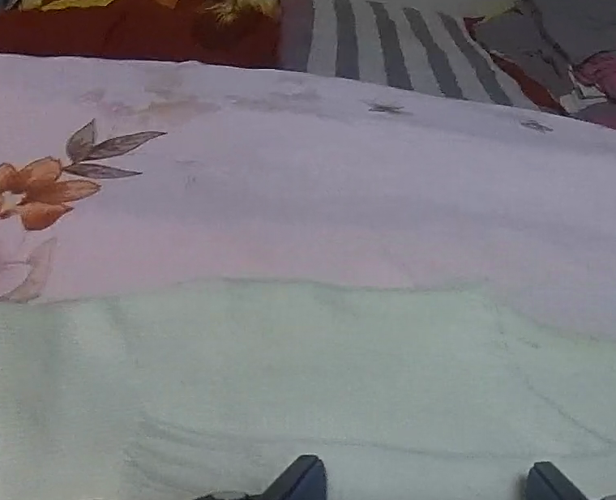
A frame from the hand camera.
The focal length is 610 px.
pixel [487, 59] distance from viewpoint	132 centimeters
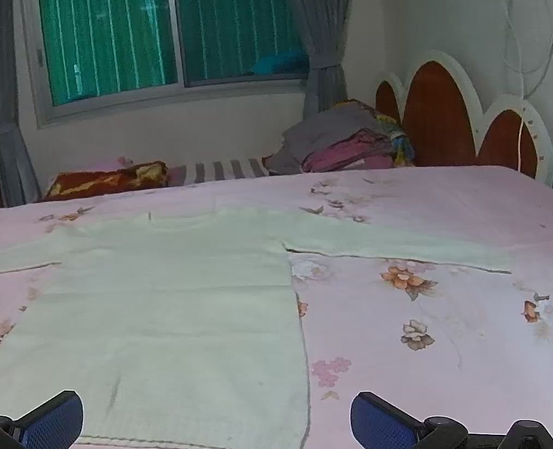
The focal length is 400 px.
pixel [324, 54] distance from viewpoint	217 centimeters
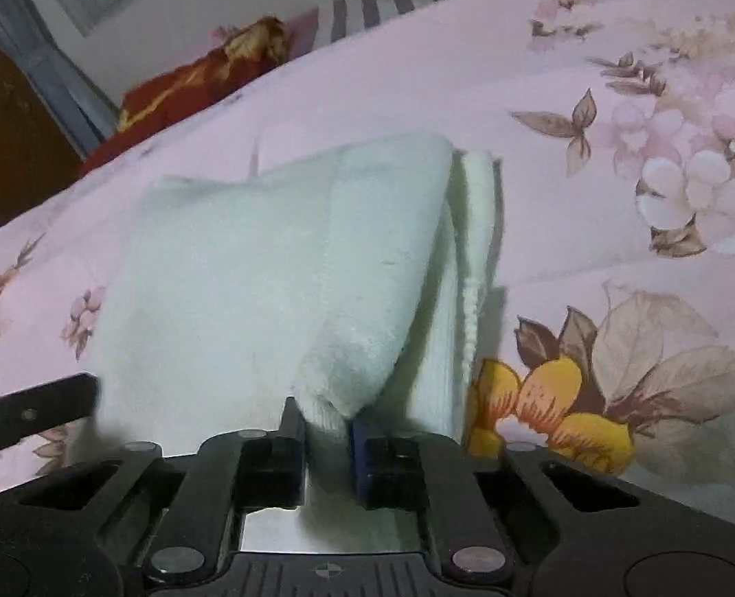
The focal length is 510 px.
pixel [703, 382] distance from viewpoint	13 centimeters
